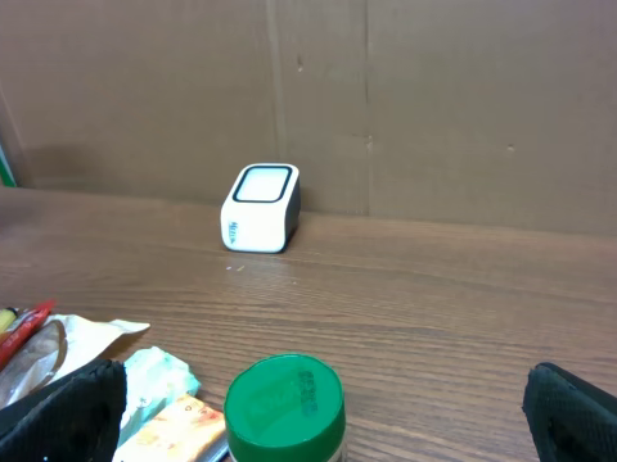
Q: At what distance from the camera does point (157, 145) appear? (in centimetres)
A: It's 77.2 cm away.
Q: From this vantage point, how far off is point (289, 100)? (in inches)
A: Looks like 24.9 in.
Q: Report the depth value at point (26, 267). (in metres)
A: About 0.576 m from the camera.
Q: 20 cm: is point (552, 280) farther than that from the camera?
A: yes
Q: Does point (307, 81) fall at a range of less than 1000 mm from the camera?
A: yes
